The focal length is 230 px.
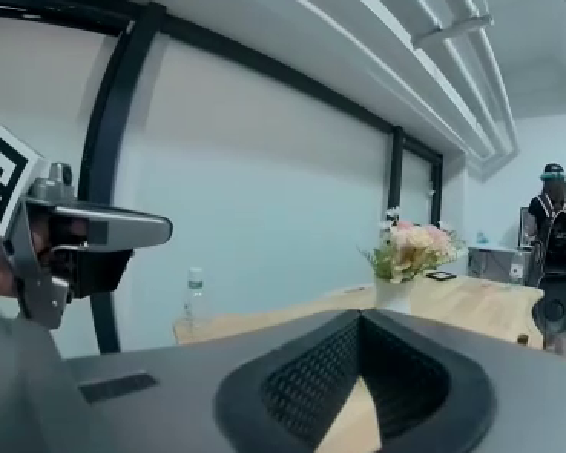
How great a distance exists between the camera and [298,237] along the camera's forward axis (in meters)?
1.302

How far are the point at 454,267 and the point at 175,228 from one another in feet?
8.243

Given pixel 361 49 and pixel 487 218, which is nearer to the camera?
pixel 361 49

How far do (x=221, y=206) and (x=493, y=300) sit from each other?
128.5cm

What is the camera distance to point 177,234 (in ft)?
3.270

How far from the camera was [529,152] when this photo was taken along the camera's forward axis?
1727 millimetres

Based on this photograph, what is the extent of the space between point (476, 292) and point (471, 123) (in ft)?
5.792

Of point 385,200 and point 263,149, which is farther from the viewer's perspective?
point 385,200

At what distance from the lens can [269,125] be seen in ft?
3.702

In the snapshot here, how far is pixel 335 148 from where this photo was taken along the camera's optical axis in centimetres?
135.7

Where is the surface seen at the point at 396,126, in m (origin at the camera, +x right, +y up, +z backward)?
(0.846, 0.778, -1.524)

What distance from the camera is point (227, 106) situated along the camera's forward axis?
1.014 meters

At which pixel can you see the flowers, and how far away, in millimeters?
[413,249], 324 millimeters

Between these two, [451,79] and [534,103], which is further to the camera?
[534,103]

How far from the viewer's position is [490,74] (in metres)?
0.825

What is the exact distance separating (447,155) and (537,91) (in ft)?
6.331

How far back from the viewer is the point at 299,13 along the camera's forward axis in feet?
2.365

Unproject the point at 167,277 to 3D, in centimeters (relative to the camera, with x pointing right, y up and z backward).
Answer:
(-48.5, -21.3, -99.4)
